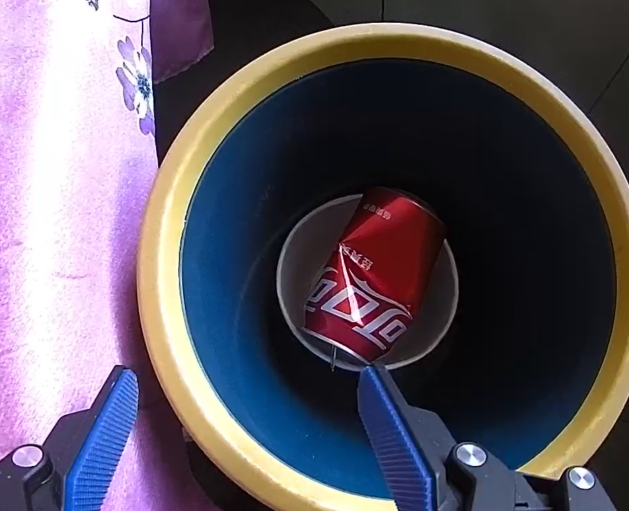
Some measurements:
Input: How far is point (x=218, y=239) from point (x=33, y=131), in cm? Answer in a sentence.
Output: The straight-line distance between point (x=218, y=239) and point (x=33, y=131) is 9.5 centimeters.
Input: What's the camera depth reading for the crushed red cola can, in cm? Answer in a sentence.
Output: From where the picture was taken, the crushed red cola can is about 24.5 centimeters away.
